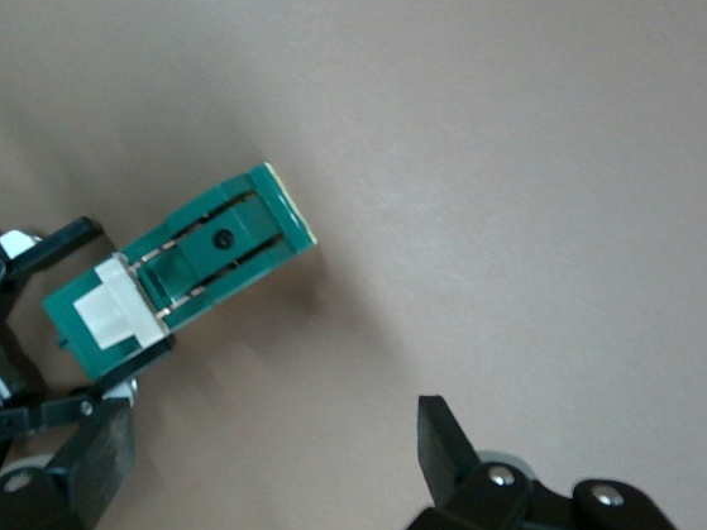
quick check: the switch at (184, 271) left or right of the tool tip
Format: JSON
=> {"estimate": "left"}
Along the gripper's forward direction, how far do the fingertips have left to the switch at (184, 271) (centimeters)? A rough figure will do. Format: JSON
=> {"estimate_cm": 5}
